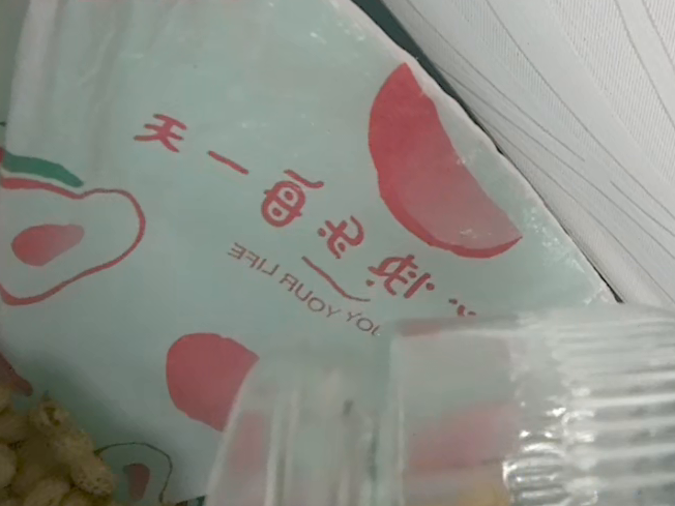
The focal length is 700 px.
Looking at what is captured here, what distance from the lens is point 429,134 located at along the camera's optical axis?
0.187 m

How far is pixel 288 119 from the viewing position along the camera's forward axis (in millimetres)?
196

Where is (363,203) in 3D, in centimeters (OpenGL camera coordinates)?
(0.9, 1.4, -20.8)

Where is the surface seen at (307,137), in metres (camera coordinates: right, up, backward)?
(-0.006, 0.030, -0.199)

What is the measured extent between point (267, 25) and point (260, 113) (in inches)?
1.06

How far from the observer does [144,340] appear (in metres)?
0.270

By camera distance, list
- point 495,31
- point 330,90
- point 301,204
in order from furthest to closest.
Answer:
point 495,31, point 301,204, point 330,90

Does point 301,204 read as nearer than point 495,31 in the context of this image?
Yes

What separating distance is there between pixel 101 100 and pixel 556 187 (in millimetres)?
474

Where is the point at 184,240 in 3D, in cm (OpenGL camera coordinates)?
(-4.3, 0.4, -23.6)

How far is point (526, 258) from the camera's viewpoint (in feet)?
0.664

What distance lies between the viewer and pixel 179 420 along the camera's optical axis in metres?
0.291

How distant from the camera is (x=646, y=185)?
1.769ft

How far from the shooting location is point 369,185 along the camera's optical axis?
0.668 ft

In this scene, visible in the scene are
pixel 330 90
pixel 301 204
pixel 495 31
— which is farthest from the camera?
pixel 495 31

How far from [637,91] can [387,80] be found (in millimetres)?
381

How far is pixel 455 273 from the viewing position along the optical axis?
214 millimetres

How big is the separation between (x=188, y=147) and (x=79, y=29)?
0.047 metres

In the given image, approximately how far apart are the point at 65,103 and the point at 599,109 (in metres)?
0.428

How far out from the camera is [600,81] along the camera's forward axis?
0.498m

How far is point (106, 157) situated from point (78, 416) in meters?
0.129
